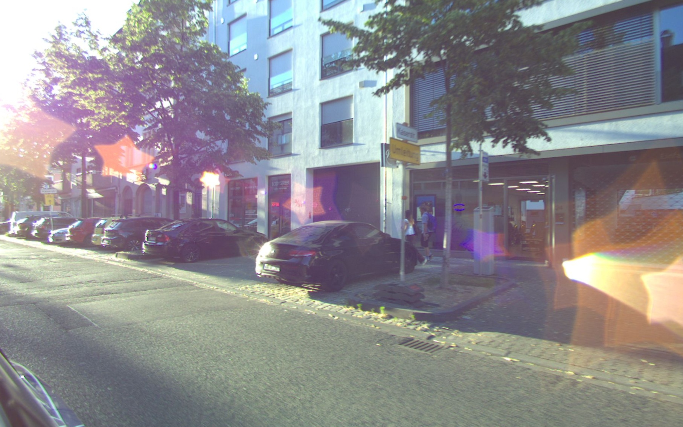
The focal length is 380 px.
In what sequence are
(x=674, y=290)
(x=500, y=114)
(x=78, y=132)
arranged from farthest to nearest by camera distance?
(x=78, y=132) > (x=674, y=290) > (x=500, y=114)

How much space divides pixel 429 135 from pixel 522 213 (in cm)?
1918

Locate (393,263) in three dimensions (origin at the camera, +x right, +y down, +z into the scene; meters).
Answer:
(1.29, 1.18, 9.27)

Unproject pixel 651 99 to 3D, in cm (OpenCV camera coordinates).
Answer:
(765, -273, 917)

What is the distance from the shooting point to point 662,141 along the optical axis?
28.8ft

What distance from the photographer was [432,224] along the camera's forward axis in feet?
37.5

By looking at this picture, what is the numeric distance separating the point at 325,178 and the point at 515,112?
1064 cm

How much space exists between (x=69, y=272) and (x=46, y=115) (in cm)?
1647

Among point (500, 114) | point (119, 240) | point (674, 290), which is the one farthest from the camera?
point (119, 240)

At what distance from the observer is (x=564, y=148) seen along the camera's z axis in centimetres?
1000

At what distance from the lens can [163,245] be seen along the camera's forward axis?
38.2 ft

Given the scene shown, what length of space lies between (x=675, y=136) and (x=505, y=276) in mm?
4976

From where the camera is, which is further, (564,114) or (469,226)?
(469,226)

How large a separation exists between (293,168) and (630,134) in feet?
41.4

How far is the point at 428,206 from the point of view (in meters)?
11.6

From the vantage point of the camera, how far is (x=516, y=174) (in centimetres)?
1153

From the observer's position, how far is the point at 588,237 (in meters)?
10.7

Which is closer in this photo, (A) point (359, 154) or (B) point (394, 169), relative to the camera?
(B) point (394, 169)

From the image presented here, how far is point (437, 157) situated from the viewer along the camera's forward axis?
12.6 m

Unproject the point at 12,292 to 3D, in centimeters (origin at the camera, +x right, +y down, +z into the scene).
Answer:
(-645, 150, 743)

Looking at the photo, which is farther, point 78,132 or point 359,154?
point 78,132

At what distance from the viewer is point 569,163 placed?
10.6m

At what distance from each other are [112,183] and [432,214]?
32.0m
